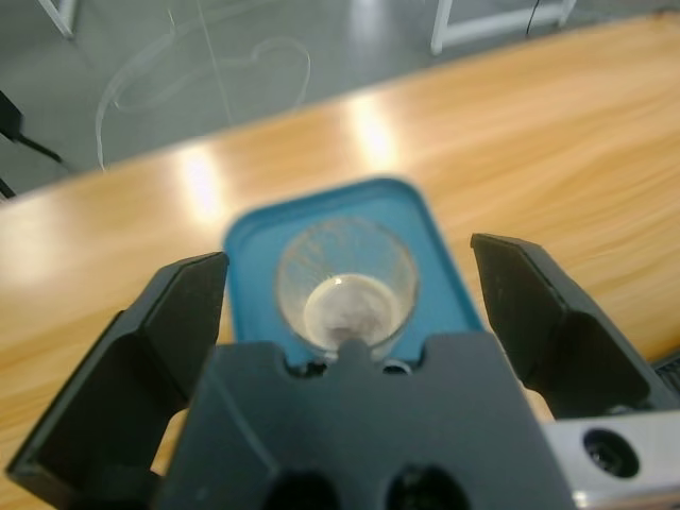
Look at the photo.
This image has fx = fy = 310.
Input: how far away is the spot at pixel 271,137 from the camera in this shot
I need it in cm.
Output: roughly 28.7 centimeters
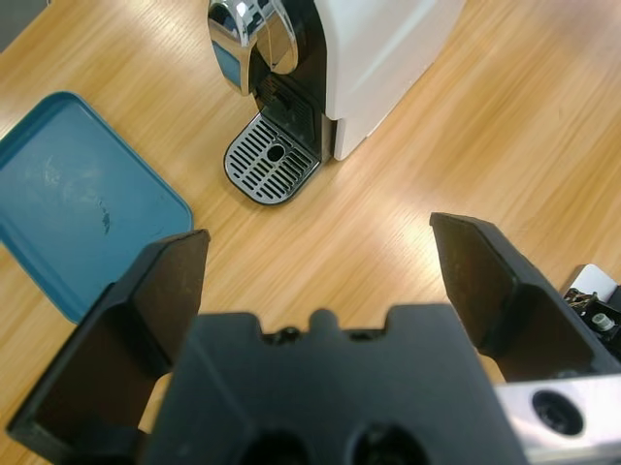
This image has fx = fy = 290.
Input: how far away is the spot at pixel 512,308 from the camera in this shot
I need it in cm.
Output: roughly 7.5 centimeters
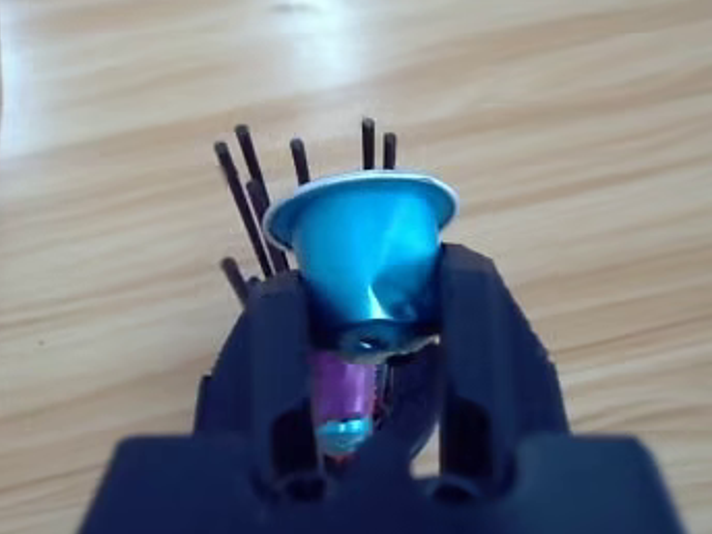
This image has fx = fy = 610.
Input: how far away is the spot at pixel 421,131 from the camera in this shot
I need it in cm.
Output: roughly 40.8 centimeters
